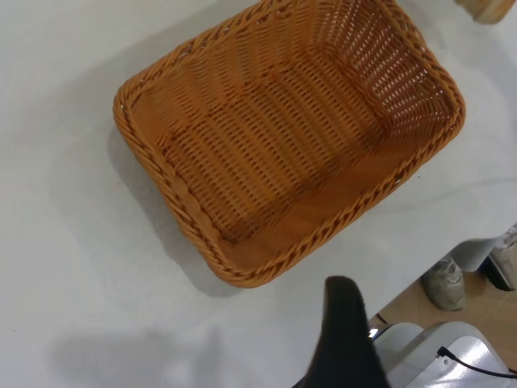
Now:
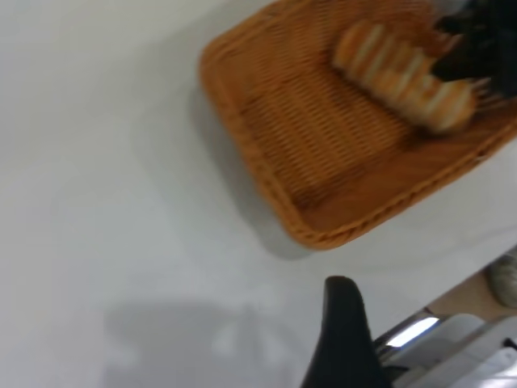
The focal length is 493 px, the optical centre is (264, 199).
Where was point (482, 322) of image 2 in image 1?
[421, 329]
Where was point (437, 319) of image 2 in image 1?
[377, 331]
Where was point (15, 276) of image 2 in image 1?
out of view
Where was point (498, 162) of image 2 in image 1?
[418, 182]
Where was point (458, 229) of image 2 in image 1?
[385, 250]
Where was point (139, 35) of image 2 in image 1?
[52, 73]
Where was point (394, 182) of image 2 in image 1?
[320, 210]
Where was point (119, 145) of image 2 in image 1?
[35, 188]
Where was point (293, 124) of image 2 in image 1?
[219, 157]
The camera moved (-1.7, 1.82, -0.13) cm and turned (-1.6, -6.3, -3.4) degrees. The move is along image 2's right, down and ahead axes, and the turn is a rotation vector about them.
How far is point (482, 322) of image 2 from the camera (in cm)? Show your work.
In image 1: (421, 329)
Lens distortion: small
Without the rotation = (421, 329) rotated by (1.6, 6.3, 3.4) degrees = (474, 330)
Disparity in x = 474 − 482 = -8 px, too small to triangulate
Depth ≈ 101.1 cm
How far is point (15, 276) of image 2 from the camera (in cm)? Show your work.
In image 1: out of view, so can't triangulate
Depth ≈ 44.0 cm
